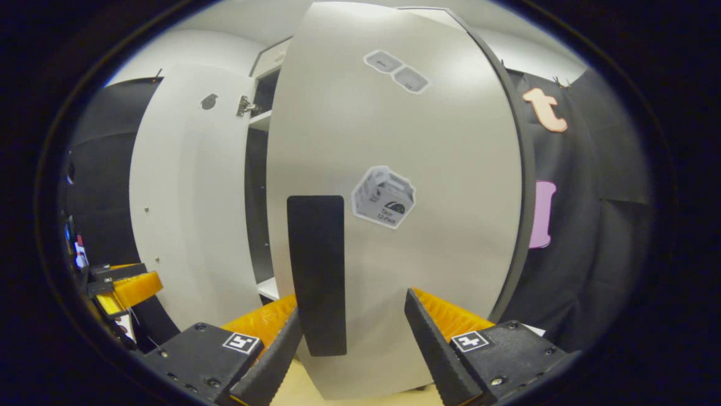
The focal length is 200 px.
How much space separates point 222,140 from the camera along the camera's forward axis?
320mm

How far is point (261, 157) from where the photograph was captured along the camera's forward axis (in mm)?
427

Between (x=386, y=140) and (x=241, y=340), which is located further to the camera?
(x=386, y=140)

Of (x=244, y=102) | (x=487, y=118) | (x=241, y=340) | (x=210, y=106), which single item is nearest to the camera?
(x=241, y=340)

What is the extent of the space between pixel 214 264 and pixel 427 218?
0.40 m

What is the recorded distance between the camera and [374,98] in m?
0.16

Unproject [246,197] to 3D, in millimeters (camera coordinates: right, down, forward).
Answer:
(-255, -17, 390)

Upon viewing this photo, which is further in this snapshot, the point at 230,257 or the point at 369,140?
the point at 230,257

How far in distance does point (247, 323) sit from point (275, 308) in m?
0.03

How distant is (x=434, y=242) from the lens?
168mm

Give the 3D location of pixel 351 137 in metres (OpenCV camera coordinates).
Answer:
(-0.008, -0.063, 0.160)

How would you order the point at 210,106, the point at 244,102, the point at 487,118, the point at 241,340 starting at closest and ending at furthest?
the point at 241,340, the point at 487,118, the point at 210,106, the point at 244,102

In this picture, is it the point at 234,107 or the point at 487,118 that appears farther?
the point at 234,107

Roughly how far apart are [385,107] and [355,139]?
0.05 metres

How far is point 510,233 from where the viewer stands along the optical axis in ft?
0.55

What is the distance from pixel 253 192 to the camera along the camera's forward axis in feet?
1.34

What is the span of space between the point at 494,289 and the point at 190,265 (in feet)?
1.60

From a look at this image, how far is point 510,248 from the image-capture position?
0.17 metres

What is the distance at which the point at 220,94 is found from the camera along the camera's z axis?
28.2 cm

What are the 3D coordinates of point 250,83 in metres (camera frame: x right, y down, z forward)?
(-0.268, -0.345, 0.347)

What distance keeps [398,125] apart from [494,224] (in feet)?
0.47

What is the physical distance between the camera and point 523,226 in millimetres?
161

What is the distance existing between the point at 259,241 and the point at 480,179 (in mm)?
461
